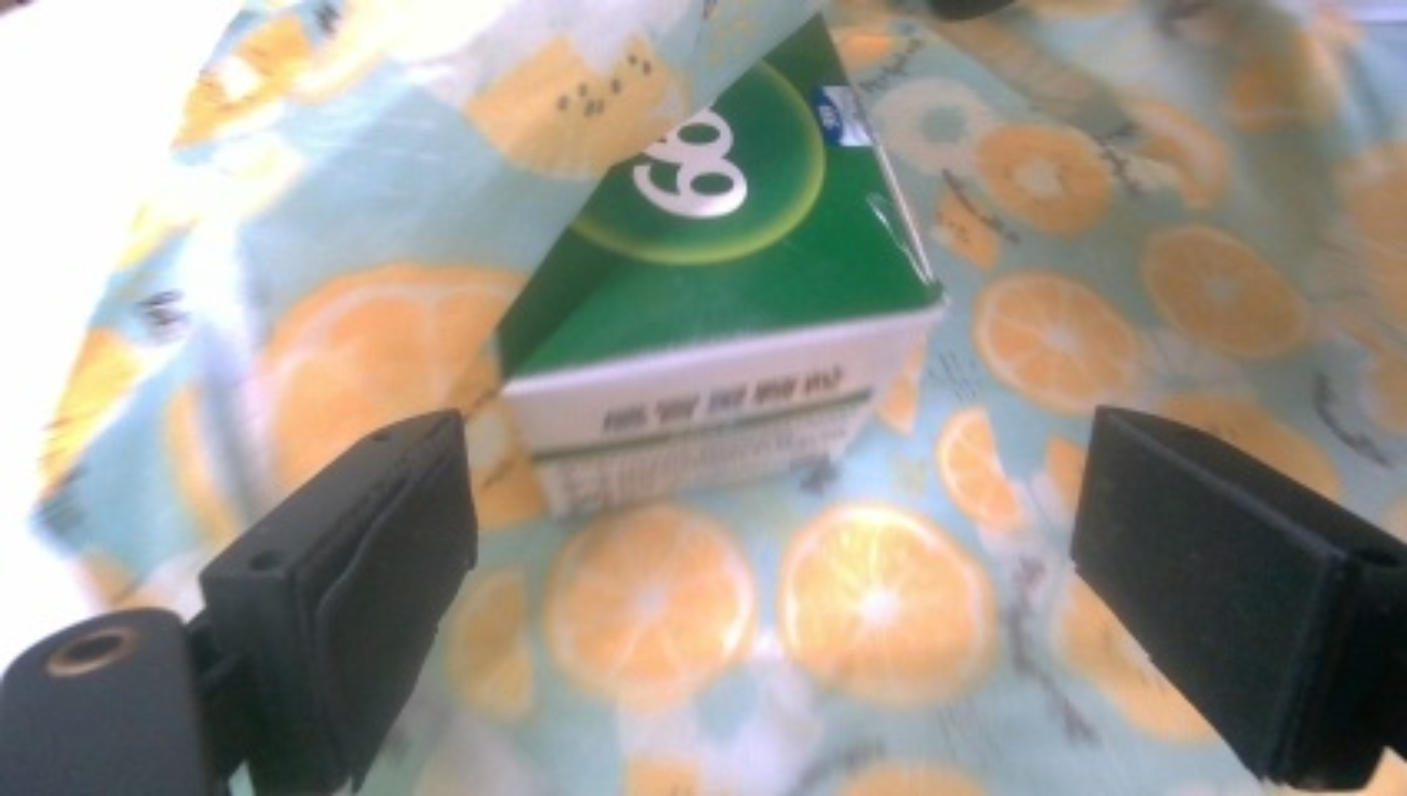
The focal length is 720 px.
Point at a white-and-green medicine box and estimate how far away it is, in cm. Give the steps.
Location: (731, 303)
Opposite edges: (505, 379), (900, 205)
Size in pixels = sqrt((900 - 505)^2 + (379 - 205)^2) = 432 px
Actual size: about 7.5 cm
Distance = focal length * actual size / size in pixels = 720 * 7.5 / 432 = 12.5 cm
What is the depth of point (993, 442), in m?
0.195
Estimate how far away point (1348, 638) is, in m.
0.061
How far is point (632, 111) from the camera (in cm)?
12.1
